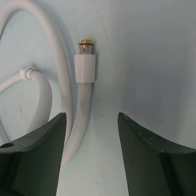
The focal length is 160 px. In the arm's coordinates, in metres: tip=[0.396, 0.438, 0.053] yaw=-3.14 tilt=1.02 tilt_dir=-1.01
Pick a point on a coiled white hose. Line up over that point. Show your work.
Coiled white hose: pixel (77, 122)
Spot straight below the gripper: (108, 113)
Gap right in the image ≈ -0.036 m
Gap up in the image ≈ -0.014 m
Image right, in the arm's axes = (cos(yaw), sin(yaw)) = (cos(-3.14), sin(-3.14)) = (-1.000, -0.002)
Image up, in the arm's axes = (-sin(yaw), cos(yaw)) = (0.002, -1.000)
Move = gap right × image right + gap up × image up = -0.036 × (-1.000, -0.002) + (-0.014) × (0.002, -1.000) = (0.036, 0.014) m
Goal = tip + move = (0.396, 0.438) + (0.036, 0.014) = (0.432, 0.452) m
Distance to move = √(0.036² + 0.014²) = 0.039 m
Lined up already (within 0.02 m)? 0.039 ≥ 0.02, so no
